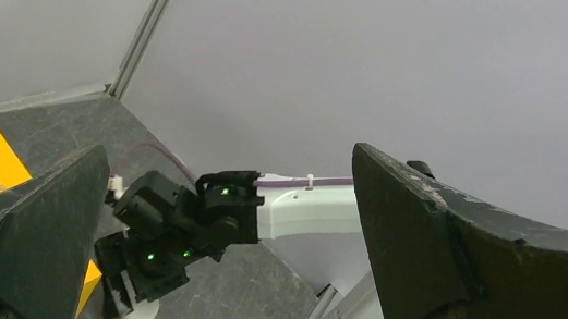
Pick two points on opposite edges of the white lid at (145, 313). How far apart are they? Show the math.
Physical span ≈ 4.2 cm
Edges: (126, 315), (157, 312)
Span in the image = √((157 − 126)² + (315 − 312)²) = 31 px
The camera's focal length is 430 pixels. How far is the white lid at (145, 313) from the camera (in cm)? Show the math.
Depth = focal length × physical span ÷ span in the image = 430 × 4.2 ÷ 31 = 58.3 cm
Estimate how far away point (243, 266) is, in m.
0.858
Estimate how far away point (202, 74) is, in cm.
103.5
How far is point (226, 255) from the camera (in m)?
0.859
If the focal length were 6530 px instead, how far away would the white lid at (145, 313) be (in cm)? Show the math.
Depth = focal length × physical span ÷ span in the image = 6530 × 4.2 ÷ 31 = 884.7 cm
